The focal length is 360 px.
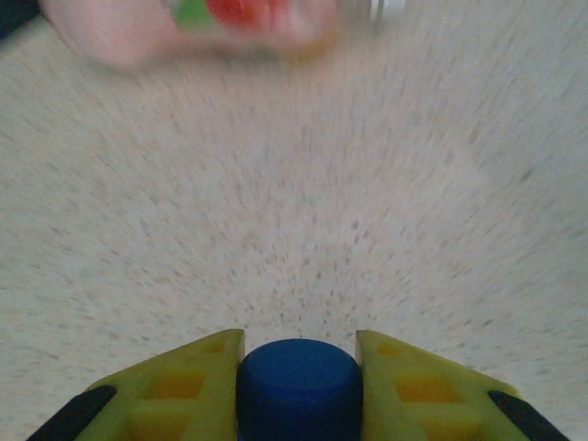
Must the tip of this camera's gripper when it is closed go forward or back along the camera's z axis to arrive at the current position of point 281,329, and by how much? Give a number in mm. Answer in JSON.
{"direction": "forward", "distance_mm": 127}

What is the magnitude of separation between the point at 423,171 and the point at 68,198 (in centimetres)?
23.9

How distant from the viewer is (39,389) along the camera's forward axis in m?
0.231

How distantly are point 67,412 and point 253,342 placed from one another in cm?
17.1

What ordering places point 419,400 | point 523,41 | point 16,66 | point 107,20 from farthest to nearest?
point 16,66
point 523,41
point 107,20
point 419,400

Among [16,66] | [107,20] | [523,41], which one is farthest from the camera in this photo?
[16,66]

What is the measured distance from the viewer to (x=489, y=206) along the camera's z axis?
0.216m

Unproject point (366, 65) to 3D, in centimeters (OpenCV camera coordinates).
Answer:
(4.8, -10.2, 23.6)

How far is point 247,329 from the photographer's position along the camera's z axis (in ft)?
0.729

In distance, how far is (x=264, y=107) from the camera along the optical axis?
0.786 feet

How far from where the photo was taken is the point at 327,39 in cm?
21.2

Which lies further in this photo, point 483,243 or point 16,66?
point 16,66

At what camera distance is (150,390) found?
0.224ft

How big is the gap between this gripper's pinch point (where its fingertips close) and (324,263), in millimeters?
131

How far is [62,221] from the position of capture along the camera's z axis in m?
0.245

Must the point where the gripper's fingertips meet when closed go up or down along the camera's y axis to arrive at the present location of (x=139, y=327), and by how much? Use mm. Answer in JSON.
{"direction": "down", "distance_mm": 35}

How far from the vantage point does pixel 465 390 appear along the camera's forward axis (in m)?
0.063

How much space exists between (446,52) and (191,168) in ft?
0.605

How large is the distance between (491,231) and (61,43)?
327 mm

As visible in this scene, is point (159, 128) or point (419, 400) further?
point (159, 128)

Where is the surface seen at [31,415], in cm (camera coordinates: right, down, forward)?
(-17.0, 12.7, 23.0)

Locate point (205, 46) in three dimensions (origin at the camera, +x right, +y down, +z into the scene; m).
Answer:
(-0.054, -0.107, 0.218)

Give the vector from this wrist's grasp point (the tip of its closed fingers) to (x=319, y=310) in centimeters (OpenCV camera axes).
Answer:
(1.4, 2.1, 12.6)

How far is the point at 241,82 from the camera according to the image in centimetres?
24.4

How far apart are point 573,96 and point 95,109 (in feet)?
1.040

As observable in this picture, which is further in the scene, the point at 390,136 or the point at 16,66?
the point at 16,66

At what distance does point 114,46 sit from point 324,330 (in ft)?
0.698
